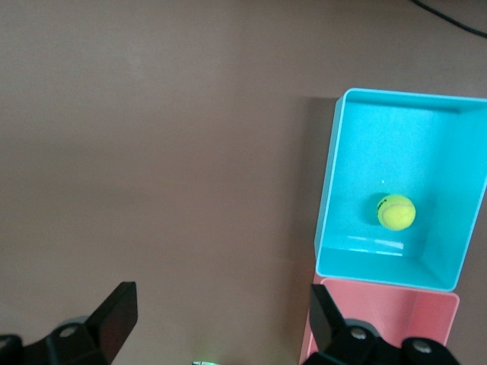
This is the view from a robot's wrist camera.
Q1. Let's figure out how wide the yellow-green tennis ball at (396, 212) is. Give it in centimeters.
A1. 6.5

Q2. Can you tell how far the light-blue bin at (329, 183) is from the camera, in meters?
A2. 0.507

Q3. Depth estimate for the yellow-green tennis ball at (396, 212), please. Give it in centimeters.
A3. 52.8

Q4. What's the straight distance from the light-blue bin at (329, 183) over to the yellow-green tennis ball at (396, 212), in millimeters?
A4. 139

